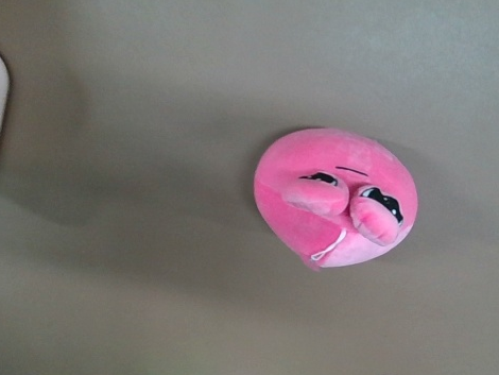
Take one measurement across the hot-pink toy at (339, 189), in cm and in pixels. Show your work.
True size ≈ 14.8 cm
Opposite edges: (286, 243), (382, 146)
Size in the image = √((382 - 286)² + (243 - 146)²) = 136 px
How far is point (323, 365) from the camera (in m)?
0.653
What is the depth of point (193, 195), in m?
0.581
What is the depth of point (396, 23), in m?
0.463
